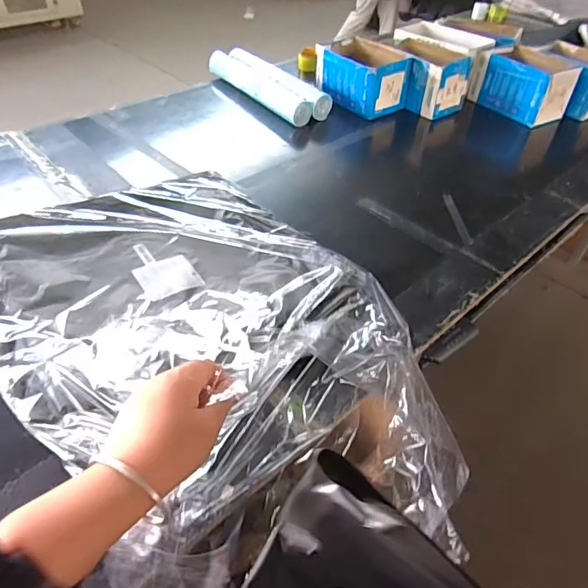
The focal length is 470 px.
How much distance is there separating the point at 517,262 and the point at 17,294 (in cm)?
97.4

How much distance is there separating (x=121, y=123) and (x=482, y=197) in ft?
3.473

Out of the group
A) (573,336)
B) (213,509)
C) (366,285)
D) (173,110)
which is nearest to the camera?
(213,509)

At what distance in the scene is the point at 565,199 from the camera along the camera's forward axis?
1.228 m

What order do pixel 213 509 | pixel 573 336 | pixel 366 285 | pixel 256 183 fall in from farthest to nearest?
pixel 573 336
pixel 256 183
pixel 366 285
pixel 213 509

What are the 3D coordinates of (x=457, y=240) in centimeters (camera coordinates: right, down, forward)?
(37.0, -12.2, 105.6)

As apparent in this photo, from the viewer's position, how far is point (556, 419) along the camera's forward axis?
5.777ft

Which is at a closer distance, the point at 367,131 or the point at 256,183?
the point at 256,183

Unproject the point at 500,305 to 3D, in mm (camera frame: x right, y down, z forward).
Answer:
(931, 52, 2103)

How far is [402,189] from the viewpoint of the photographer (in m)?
1.218

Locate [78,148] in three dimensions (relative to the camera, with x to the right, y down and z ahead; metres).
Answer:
(-0.584, -0.394, 1.264)

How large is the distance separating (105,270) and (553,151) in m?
1.600

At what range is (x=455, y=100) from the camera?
1548 mm

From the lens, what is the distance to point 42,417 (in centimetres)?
58.9

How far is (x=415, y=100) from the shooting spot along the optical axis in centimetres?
155.3

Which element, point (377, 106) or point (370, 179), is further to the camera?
point (377, 106)

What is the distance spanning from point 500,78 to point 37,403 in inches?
65.30

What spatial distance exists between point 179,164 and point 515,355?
1.576 m

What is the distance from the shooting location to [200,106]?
1.537 metres

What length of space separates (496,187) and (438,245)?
370 mm

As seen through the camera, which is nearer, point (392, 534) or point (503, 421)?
point (392, 534)

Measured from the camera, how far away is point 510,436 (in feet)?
5.748

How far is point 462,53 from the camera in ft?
5.063
